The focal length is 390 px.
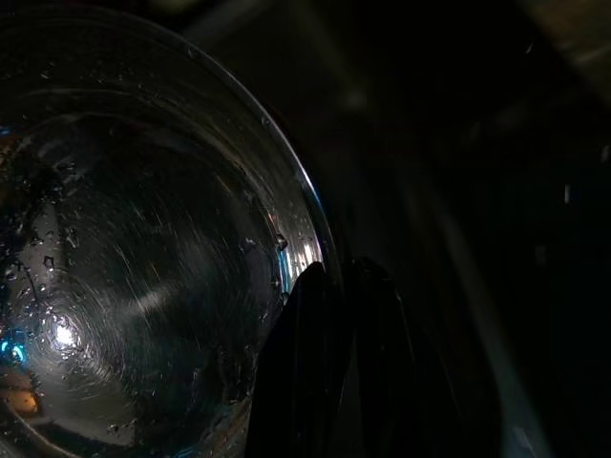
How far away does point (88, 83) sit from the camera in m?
0.13

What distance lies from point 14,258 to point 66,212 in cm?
3.0

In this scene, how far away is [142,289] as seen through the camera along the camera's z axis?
0.441ft

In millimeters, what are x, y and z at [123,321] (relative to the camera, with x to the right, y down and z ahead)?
(-64, 33, 136)

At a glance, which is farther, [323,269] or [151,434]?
[151,434]

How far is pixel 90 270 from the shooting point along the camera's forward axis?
140 mm

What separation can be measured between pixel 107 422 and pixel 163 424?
0.02 metres

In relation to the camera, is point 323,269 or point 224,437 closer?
point 323,269

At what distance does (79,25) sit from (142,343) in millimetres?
101

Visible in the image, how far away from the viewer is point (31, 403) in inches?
5.76

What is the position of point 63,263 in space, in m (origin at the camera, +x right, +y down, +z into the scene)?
(-0.090, 0.014, 0.144)

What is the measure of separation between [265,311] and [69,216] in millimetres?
83

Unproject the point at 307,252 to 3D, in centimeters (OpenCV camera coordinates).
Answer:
(0.0, 0.7, 11.1)

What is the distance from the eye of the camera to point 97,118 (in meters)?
0.14

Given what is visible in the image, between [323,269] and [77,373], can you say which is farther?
[77,373]

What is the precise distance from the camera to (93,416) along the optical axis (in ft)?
0.46

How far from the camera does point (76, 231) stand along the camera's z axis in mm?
143

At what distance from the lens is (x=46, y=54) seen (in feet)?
0.41

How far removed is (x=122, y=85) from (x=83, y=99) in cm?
1.8

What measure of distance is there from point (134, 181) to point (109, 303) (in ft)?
0.14

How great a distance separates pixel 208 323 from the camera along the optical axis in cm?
12.8
